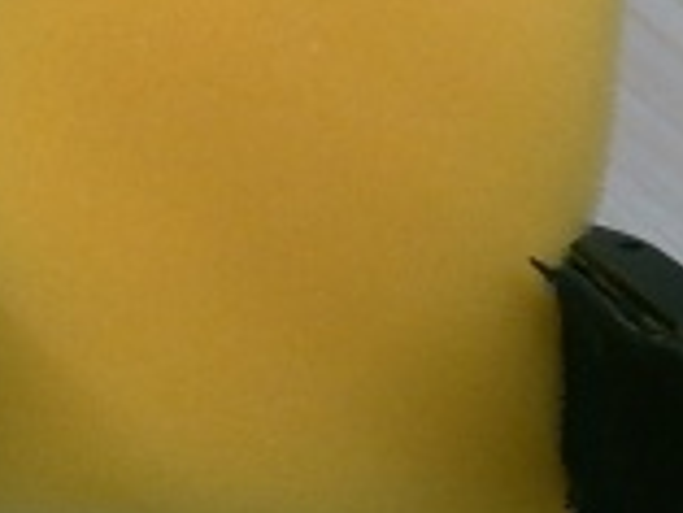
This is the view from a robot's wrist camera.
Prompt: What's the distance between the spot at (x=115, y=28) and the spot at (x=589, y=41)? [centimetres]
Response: Somewhere around 4.6 cm.

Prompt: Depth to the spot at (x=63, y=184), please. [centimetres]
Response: The camera is 8.9 cm from the spot at (x=63, y=184).

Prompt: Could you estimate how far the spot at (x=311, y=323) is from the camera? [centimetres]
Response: Depth: 9.4 cm.

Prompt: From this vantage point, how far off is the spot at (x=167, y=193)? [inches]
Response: Approximately 3.6 in.

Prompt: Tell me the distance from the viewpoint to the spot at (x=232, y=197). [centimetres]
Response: 9.1 cm.

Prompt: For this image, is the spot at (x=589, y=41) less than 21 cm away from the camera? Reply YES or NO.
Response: YES.

